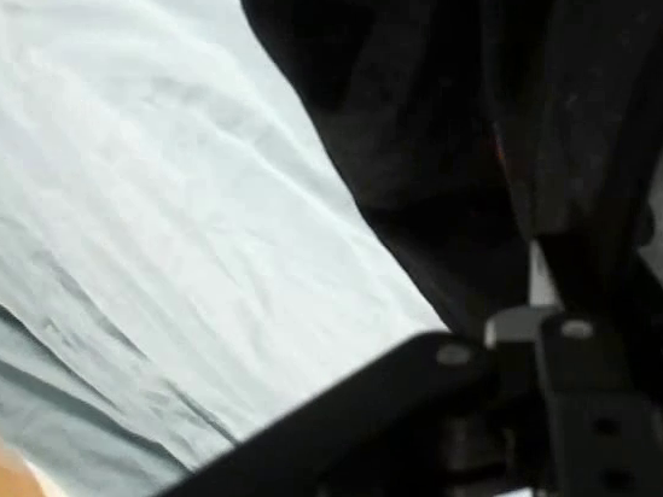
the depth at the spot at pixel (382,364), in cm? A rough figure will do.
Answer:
12cm
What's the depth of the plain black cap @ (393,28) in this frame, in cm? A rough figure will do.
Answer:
21cm
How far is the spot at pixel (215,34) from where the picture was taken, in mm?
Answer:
419mm
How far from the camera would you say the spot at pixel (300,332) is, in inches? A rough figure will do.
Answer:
24in
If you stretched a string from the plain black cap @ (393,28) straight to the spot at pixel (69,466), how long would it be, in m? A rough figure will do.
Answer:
1.13m
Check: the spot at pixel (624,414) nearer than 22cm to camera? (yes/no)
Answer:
Yes
